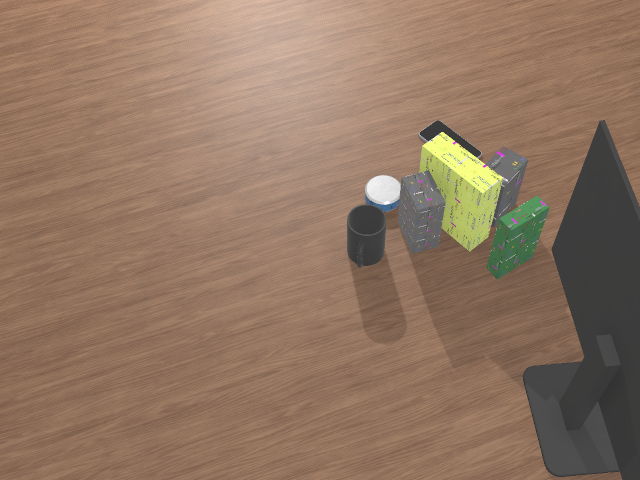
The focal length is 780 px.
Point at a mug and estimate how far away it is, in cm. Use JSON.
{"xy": [363, 244], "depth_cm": 161.8}
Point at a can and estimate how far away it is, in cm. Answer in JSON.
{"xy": [383, 192], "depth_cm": 177.2}
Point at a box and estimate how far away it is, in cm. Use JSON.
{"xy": [420, 211], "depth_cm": 159.4}
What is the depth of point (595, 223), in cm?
130.7
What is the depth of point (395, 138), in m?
1.91
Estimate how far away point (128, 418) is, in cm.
151.5
